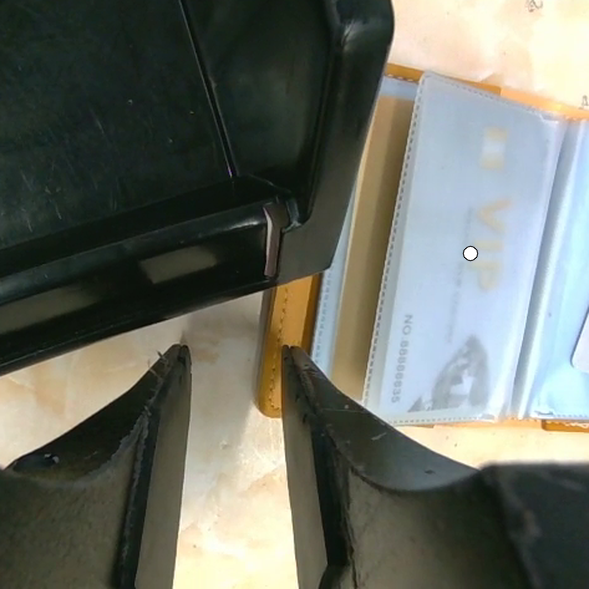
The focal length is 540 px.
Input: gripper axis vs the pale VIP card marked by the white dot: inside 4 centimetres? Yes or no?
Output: No
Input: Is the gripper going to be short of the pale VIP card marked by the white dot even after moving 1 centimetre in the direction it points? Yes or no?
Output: Yes
